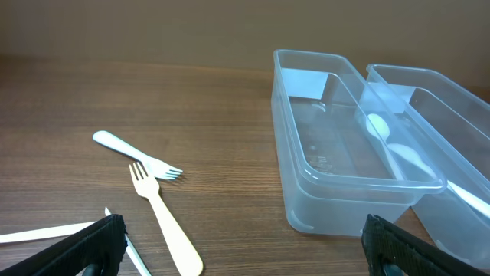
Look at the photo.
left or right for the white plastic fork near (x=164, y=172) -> Left.
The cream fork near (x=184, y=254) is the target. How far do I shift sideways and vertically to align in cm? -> Left by 5.8cm, down by 13.4cm.
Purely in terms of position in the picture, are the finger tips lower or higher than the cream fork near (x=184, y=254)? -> Higher.
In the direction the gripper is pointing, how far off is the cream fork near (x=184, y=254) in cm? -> 9.5cm.
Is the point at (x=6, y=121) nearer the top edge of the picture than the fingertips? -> Yes.
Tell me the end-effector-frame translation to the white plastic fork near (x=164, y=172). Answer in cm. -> Left by 10.4cm, down by 10.7cm, forward by 19.7cm.
